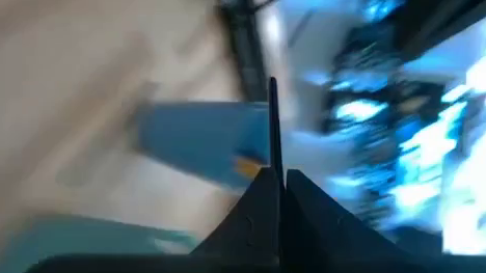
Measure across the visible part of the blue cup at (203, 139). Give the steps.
True size ≈ 7.0 cm
Edge pixels: (203, 102), (203, 176)
Apparent size = 176 - 102 = 74 px
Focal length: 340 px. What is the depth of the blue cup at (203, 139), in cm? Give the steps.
Distance = focal length * true size / apparent size = 340 * 7.0 / 74 = 32.2 cm
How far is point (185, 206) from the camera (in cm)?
41.1
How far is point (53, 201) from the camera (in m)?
0.255
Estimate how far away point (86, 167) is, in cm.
27.8
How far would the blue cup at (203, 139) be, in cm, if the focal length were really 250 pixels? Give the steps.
Distance = focal length * true size / apparent size = 250 * 7.0 / 74 = 23.6 cm
